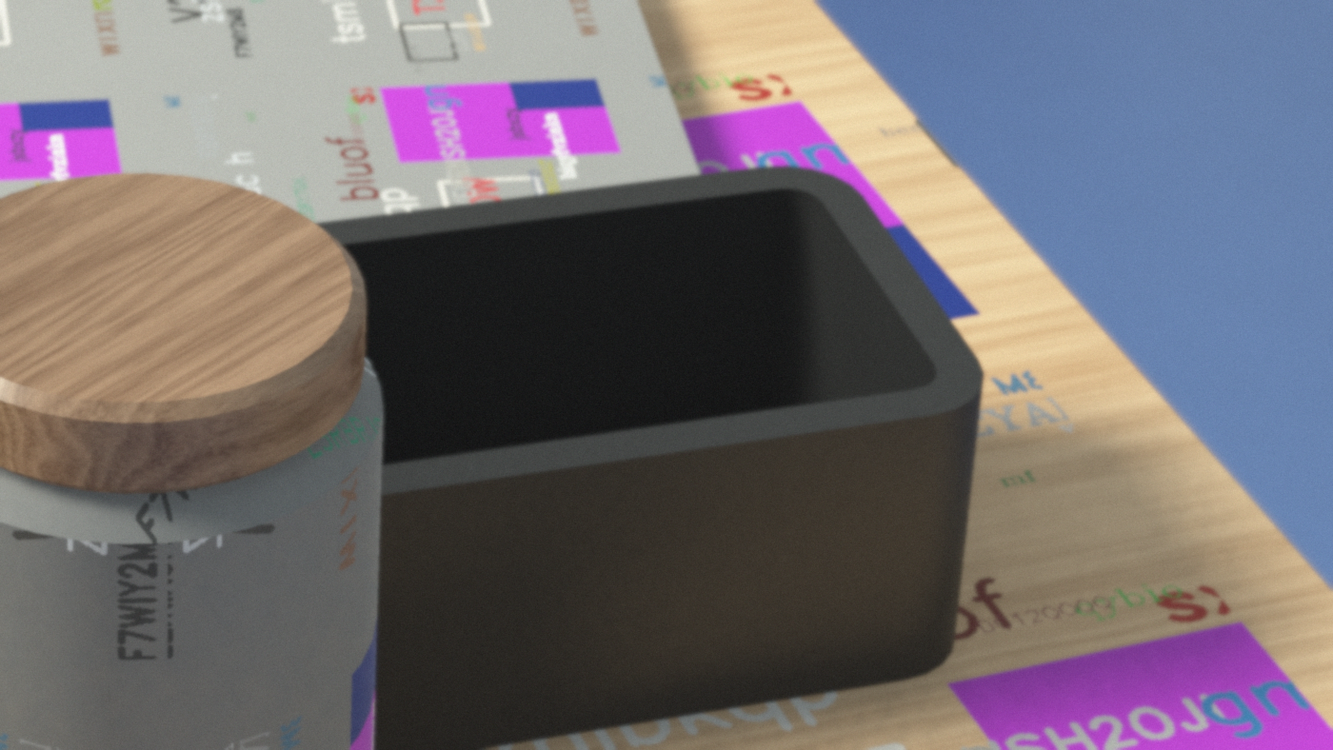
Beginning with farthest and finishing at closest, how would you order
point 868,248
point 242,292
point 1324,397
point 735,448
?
point 1324,397 → point 868,248 → point 735,448 → point 242,292

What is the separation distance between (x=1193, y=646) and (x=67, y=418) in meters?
0.257

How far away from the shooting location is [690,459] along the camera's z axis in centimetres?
78.0

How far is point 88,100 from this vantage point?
95.0cm

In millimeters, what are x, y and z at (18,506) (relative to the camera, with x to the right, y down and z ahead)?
(-89, 18, 658)

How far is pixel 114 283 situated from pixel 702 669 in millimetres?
168

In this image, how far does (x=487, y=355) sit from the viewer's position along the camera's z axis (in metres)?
0.849

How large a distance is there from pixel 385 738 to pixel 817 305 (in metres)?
0.122

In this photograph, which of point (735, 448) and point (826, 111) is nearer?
point (735, 448)

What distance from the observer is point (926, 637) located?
819 mm

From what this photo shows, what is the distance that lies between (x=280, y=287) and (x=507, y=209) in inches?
6.57

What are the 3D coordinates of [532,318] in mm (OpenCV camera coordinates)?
(-24, -10, 848)

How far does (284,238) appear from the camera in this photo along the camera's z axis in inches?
27.01

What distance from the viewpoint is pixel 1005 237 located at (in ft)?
3.104

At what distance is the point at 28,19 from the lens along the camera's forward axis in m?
0.975

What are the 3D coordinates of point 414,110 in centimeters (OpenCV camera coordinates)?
(-5.0, -5.2, 95.3)

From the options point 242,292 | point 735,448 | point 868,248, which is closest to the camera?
point 242,292

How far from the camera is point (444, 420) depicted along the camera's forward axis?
854 mm

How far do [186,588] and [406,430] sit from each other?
0.632ft

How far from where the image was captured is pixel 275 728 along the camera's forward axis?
0.683 metres

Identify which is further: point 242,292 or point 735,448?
point 735,448
